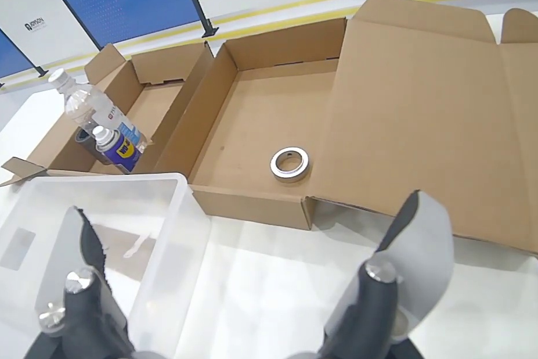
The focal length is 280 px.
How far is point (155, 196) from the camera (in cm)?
36.5
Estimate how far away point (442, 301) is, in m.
0.238
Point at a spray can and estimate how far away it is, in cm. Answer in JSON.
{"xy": [111, 143], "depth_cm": 40.2}
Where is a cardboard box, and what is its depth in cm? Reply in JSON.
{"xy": [423, 103], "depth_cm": 30.4}
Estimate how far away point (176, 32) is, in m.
2.785
